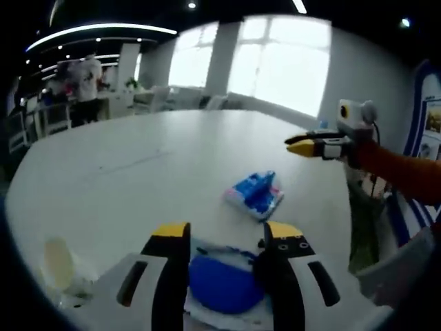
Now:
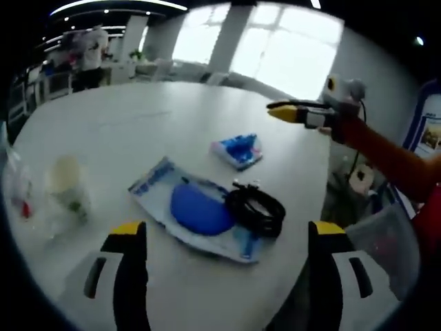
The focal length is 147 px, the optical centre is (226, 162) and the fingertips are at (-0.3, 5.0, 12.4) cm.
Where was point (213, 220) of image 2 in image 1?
[242, 295]
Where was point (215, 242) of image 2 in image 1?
[247, 319]
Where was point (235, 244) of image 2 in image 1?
[269, 317]
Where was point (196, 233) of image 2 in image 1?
[225, 314]
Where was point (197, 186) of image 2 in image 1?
[216, 255]
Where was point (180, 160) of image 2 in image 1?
[191, 219]
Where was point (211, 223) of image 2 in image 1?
[239, 300]
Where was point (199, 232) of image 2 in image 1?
[228, 313]
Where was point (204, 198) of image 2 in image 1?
[228, 270]
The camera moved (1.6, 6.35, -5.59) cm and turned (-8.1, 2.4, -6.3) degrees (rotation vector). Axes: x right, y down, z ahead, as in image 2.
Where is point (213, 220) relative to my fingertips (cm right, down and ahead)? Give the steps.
In image 1: (242, 295)
Lens distortion: too large to triangulate
Depth ~ 20.2 cm
Right of the camera ~ -1.8 cm
Down from the camera ~ 8.5 cm
Offset = (right, down, depth) - fingertips = (-1.8, 8.5, 20.2) - (-0.3, 5.0, 12.4) = (-1.5, 3.5, 7.8) cm
Is that point where the fingertips would close? no
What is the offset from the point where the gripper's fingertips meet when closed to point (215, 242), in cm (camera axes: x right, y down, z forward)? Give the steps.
In image 1: (247, 319)
Lens distortion: too large to triangulate
Depth ~ 17.6 cm
Right of the camera ~ -1.5 cm
Down from the camera ~ 10.8 cm
Offset = (right, down, depth) - fingertips = (-1.5, 10.8, 17.6) - (-0.3, 5.0, 12.4) = (-1.2, 5.8, 5.2) cm
Is that point where the fingertips would close? no
